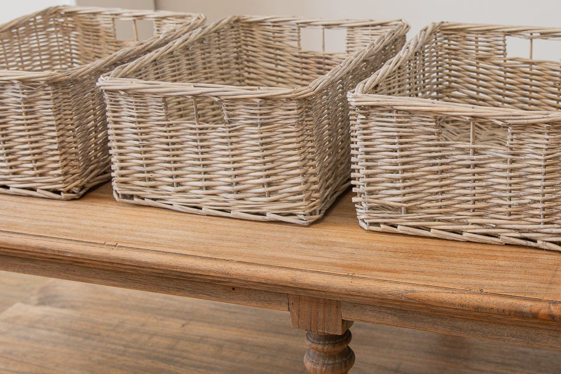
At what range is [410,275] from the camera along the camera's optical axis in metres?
1.37

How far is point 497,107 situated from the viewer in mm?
1372

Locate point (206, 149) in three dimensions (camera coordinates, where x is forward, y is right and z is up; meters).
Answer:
(1.57, -0.13, 0.07)

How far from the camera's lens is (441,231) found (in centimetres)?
146

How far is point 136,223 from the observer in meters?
1.64

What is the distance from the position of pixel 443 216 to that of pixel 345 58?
519 mm

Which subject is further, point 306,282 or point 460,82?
point 460,82

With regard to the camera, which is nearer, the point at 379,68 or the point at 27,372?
the point at 379,68

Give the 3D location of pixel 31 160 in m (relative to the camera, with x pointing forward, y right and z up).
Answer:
(1.75, -0.47, 0.05)

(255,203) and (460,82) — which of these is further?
(460,82)

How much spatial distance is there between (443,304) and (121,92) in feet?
2.24

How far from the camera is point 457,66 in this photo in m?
1.86

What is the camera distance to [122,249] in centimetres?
155

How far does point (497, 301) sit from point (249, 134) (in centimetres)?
51

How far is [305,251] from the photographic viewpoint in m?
1.48

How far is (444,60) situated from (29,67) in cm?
101

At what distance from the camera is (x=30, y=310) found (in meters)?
2.52

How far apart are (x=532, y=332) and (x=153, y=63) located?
90 cm

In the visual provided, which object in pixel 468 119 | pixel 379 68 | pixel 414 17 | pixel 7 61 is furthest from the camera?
pixel 414 17

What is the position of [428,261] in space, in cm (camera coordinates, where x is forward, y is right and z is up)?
(141, 24, -12)

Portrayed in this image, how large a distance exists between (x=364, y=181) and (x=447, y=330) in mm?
290

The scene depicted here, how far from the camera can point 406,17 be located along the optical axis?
108 inches

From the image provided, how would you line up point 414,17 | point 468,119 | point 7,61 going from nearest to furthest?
point 468,119 < point 7,61 < point 414,17
